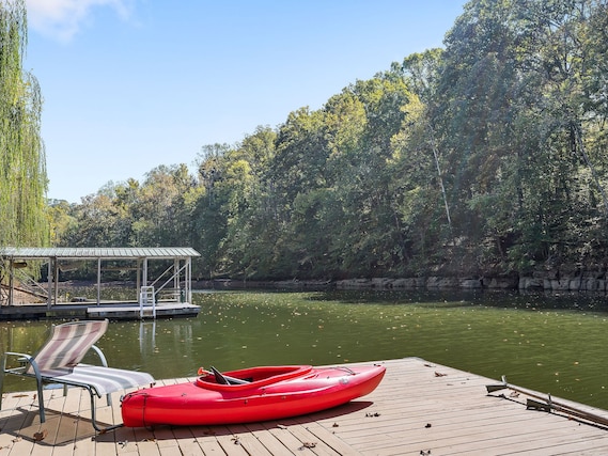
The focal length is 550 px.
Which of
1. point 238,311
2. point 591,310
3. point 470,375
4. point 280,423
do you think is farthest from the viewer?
point 238,311

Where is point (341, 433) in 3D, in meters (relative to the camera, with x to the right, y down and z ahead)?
(0.32, 1.79, 4.83)

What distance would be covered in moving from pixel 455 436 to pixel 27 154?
17.0 metres

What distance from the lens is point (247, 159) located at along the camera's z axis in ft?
229

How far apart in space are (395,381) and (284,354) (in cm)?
578

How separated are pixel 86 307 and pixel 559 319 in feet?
57.3

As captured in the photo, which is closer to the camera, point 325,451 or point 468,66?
point 325,451

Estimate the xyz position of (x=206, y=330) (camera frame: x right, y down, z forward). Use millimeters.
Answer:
(-3065, 3231, 17373)

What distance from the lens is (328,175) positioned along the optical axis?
5363 cm

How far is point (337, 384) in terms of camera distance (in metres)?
5.48

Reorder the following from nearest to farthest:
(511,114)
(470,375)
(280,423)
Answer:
1. (280,423)
2. (470,375)
3. (511,114)

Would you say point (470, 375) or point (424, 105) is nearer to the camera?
point (470, 375)

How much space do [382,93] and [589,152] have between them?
2221 cm

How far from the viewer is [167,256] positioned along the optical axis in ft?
74.9

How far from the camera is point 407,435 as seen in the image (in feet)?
15.5

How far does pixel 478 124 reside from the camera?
3655cm

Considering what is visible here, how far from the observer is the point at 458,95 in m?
37.2

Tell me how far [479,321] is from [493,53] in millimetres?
23626

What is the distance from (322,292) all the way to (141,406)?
35.4 m

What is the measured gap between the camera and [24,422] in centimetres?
510

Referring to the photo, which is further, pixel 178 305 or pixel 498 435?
pixel 178 305

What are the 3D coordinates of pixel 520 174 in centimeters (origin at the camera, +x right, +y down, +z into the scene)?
(1208, -298, 3112)

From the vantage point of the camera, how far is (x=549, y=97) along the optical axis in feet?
101
